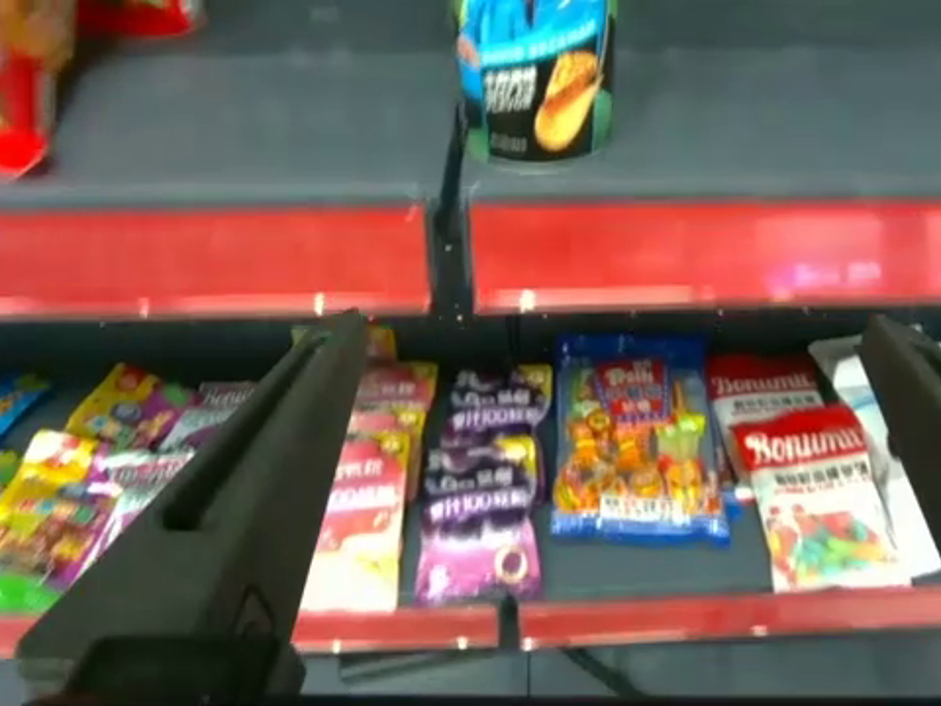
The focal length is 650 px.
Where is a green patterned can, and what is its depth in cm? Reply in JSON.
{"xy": [538, 79], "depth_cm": 23.6}
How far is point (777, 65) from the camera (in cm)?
33.4
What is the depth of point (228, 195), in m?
0.249
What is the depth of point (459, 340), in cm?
72.0
